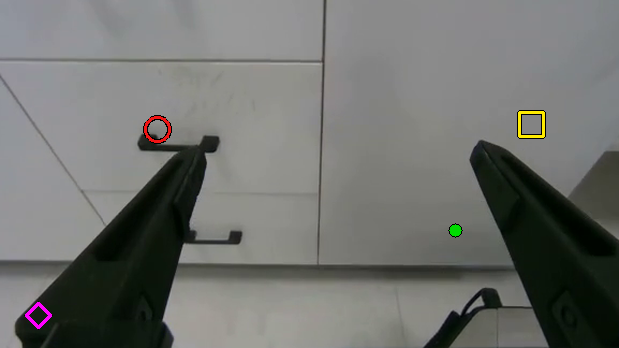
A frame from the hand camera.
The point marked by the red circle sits 0.454 m from the camera.
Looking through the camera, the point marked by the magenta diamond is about 0.068 m away.
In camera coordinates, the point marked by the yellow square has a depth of 0.442 m.
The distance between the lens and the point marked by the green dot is 0.601 m.
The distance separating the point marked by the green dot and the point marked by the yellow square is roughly 0.229 m.
